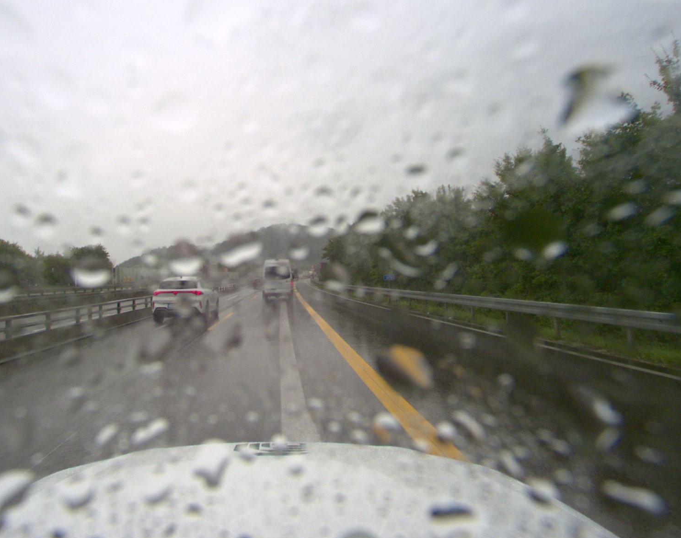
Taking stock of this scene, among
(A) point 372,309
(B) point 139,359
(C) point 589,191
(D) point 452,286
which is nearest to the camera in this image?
(B) point 139,359

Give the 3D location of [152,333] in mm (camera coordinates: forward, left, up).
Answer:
(13204, 5947, -2011)

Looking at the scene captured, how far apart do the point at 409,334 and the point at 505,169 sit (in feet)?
29.4

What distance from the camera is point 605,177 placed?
1583 centimetres

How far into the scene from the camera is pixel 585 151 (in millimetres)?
15455

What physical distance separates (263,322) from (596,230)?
17.7m

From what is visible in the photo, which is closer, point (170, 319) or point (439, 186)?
point (170, 319)

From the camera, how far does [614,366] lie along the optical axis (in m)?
7.80

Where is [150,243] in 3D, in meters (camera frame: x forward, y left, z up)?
(13.28, 6.04, 0.80)

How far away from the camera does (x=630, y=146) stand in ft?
49.0

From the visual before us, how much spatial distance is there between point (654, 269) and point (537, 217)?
17.0 ft

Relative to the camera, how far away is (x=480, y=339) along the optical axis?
14.7 metres

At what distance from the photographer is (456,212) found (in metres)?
28.0

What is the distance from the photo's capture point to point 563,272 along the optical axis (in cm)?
1723

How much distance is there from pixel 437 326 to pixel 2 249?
6242 centimetres

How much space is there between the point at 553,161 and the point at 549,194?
3.79ft

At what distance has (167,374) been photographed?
13041mm

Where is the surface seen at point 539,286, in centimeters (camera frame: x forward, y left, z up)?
(2016, -797, -70)

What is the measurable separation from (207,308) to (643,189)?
13319 mm

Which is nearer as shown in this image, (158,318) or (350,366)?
(350,366)

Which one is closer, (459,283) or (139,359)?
(139,359)

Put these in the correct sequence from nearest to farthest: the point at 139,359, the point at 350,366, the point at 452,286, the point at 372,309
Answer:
the point at 350,366
the point at 139,359
the point at 372,309
the point at 452,286

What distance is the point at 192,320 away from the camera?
1353 cm
